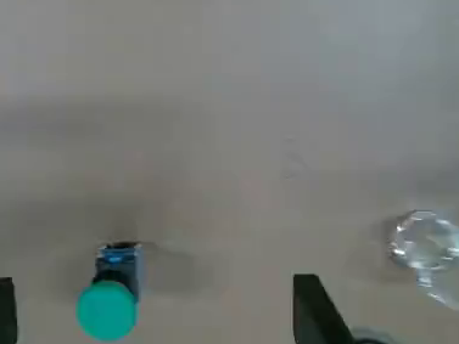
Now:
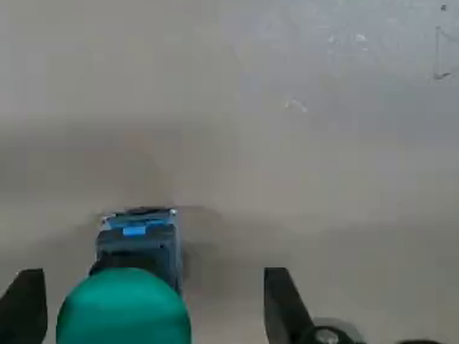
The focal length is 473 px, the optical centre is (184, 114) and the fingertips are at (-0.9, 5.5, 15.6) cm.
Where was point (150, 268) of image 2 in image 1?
[124, 282]
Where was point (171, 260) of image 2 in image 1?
[134, 279]
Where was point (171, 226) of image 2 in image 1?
[135, 257]
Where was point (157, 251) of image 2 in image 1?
[128, 271]
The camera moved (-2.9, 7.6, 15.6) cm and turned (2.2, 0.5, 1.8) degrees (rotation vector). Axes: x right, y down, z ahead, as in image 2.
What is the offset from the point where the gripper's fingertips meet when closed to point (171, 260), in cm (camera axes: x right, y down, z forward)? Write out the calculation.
Match in image 1: (134, 279)
Lens distortion: too large to triangulate
Estimated depth: about 16.6 cm
Right of the camera = (x - centre x) * depth / focal length = (171 - 184) * 16.6 / 473 = -0.5 cm
Down from the camera = (y - centre y) * depth / focal length = (260 - 114) * 16.6 / 473 = 5.1 cm
Offset = (right, down, depth) - fingertips = (-0.5, 5.1, 16.6) - (-0.9, 5.5, 15.6) = (0.4, -0.4, 1.0) cm
Between the fingers? maybe
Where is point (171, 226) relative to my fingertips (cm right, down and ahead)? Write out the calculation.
Match in image 1: (135, 257)
Lens distortion: small
With the camera's turn undone = (135, 257) rotated by (-2.2, -0.5, -1.8) degrees = (135, 279)
Disparity in y = 279 - 226 = 53 px
Pixels from centre = 279 - 114 = 165 px
Depth = (focal length * move down - pixels from centre * move ahead) / disparity = (473 * 7.6 - 165 * 15.6) / 53 = (3594.8 - 2574) / 53 = 1020.8 / 53 = 19.3 cm
Right of the camera = (x - centre x) * depth / focal length = (171 - 184) * 19.3 / 473 = -0.5 cm
Down from the camera = (y - centre y) * depth / focal length = (226 - 114) * 19.3 / 473 = 4.6 cm
Offset = (right, down, depth) - fingertips = (-0.5, 4.6, 19.3) - (-0.9, 5.5, 15.6) = (0.4, -0.9, 3.7) cm
Between the fingers? no
